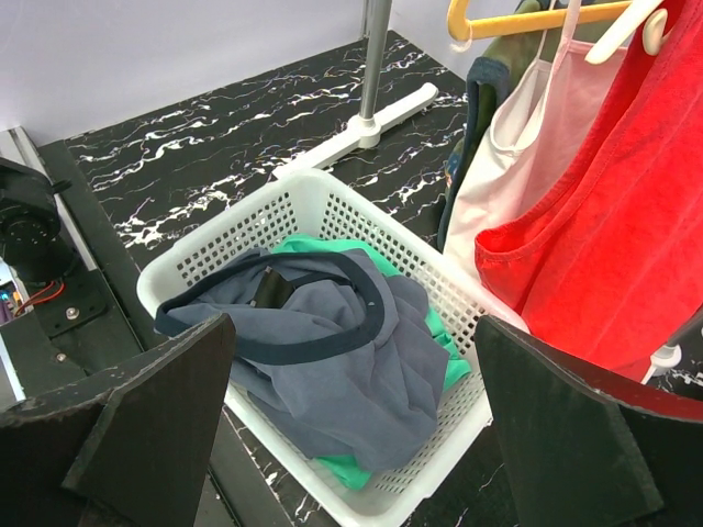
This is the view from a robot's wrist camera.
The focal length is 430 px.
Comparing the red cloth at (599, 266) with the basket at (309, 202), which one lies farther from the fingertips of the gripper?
the basket
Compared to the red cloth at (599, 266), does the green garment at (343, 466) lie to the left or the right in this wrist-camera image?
left
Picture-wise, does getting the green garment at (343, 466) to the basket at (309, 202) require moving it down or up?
up
